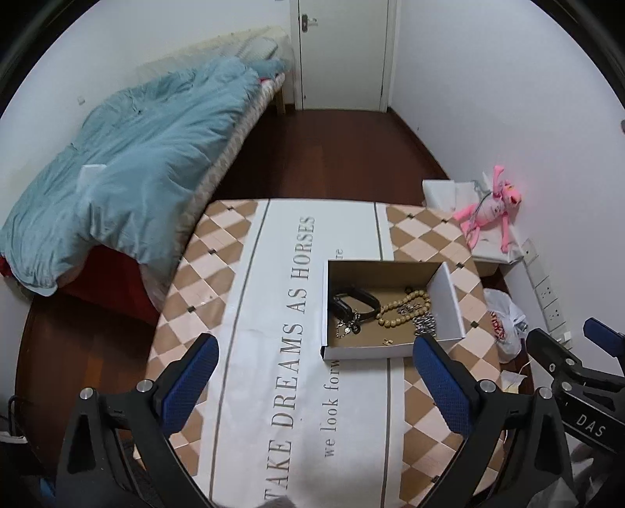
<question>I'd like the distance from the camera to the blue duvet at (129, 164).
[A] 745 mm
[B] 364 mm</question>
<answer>B</answer>
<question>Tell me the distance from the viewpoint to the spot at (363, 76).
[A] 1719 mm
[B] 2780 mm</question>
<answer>A</answer>
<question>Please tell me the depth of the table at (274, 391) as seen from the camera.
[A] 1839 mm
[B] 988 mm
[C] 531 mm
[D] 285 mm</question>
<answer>D</answer>
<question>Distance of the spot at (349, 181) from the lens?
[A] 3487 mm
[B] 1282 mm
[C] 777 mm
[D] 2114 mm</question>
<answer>B</answer>
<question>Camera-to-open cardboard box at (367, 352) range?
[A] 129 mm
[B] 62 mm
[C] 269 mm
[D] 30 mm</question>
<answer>C</answer>
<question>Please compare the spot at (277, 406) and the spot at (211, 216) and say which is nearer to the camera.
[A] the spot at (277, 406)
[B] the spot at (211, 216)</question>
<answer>A</answer>
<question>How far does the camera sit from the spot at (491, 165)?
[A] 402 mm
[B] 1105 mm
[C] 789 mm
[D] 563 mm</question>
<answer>C</answer>
